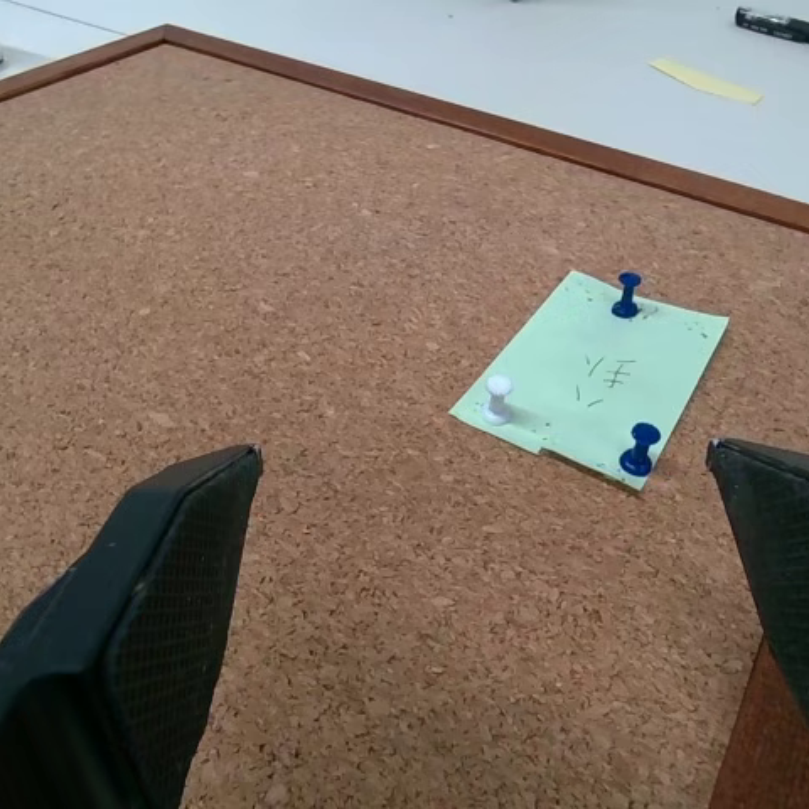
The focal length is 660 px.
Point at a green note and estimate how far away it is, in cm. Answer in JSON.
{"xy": [594, 373], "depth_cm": 18.1}
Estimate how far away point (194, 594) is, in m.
0.073
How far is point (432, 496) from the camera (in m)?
0.153
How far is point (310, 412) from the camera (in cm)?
17.0
